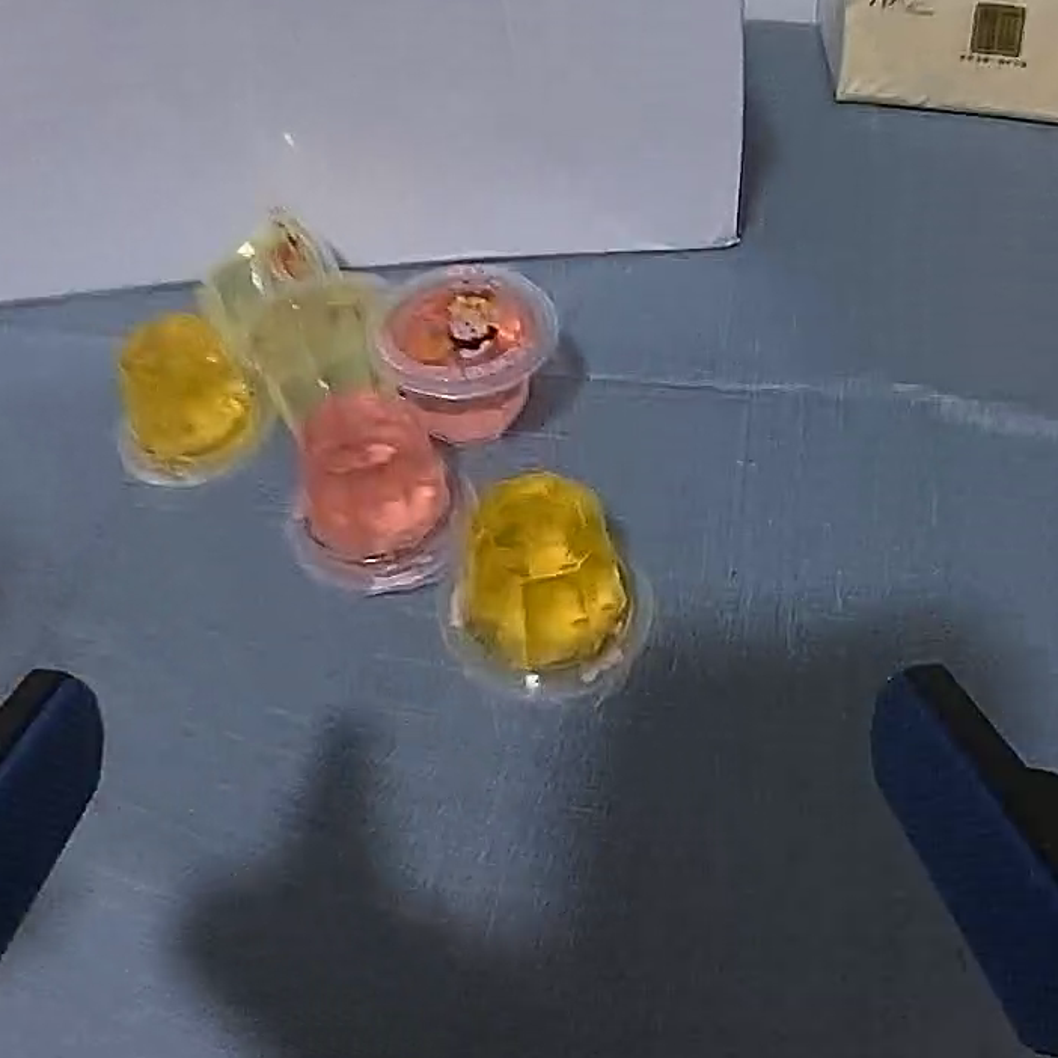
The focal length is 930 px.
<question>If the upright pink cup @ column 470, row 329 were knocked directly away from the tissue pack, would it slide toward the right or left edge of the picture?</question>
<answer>left</answer>
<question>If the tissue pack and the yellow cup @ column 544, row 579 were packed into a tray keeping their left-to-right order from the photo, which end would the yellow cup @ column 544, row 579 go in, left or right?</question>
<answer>left</answer>
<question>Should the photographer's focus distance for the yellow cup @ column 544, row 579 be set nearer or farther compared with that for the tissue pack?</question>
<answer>nearer</answer>
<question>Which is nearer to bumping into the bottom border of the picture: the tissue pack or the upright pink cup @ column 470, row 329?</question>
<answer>the upright pink cup</answer>
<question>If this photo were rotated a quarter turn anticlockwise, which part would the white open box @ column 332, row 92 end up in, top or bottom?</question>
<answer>bottom</answer>
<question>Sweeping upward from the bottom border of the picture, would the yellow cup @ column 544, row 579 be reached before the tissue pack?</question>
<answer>yes</answer>
